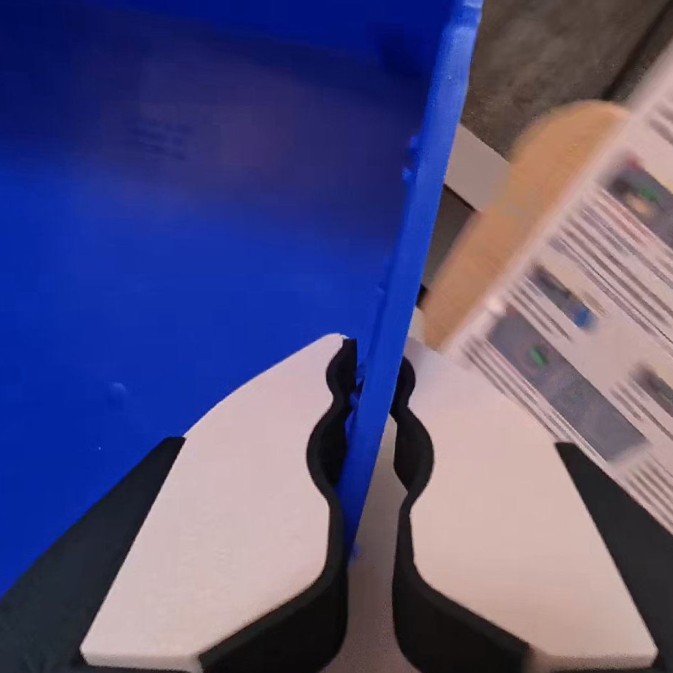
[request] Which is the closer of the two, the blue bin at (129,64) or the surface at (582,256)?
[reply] blue bin at (129,64)
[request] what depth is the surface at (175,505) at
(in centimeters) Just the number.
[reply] 8.2
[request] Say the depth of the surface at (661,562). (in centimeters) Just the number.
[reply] 7.0
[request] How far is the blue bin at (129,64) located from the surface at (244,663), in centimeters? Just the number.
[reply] 19.0
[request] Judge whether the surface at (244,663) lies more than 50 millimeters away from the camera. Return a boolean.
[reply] true
